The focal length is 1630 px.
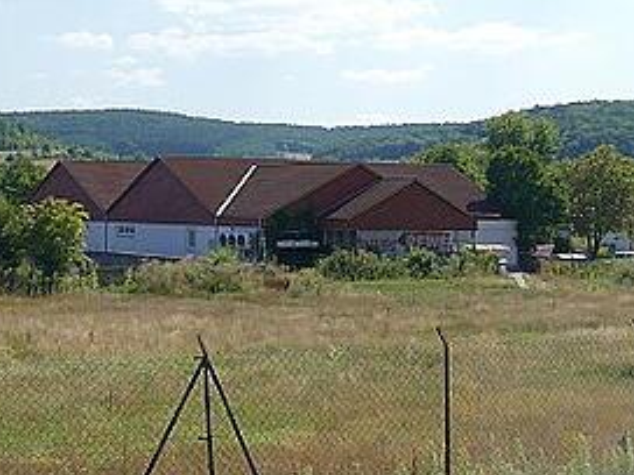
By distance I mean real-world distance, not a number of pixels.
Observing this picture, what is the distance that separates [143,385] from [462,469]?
8855 millimetres

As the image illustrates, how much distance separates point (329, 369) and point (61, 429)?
24.9 feet

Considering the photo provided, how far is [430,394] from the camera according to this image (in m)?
24.6

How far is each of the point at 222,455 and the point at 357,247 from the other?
57.7 m

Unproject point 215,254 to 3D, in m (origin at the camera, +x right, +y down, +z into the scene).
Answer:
(-4.52, 0.78, 72.84)

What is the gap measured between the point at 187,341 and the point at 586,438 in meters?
15.1

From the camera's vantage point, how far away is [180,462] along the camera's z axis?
18823mm

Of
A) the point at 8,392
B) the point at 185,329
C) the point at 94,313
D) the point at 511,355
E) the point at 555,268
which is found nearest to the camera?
the point at 8,392

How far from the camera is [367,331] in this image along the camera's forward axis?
3741cm

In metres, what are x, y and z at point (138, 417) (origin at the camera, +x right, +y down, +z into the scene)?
(-2.44, 2.48, 22.28)

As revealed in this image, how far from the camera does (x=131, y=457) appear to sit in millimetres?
18890

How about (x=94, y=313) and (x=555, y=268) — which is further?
(x=555, y=268)

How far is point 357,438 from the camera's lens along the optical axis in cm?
2036

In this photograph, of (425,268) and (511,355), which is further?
(425,268)

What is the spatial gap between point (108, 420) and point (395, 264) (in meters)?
48.7

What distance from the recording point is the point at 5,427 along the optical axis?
69.8ft

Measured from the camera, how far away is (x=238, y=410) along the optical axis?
76.8ft

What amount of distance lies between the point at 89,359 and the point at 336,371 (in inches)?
187

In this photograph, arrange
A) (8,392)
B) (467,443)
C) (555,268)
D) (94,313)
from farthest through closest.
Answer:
(555,268), (94,313), (8,392), (467,443)

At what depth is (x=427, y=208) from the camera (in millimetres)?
79920

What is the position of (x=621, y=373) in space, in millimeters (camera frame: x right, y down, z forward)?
(5315, 2411, 29322)

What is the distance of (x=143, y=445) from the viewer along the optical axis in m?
20.0

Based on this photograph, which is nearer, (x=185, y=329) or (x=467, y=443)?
(x=467, y=443)
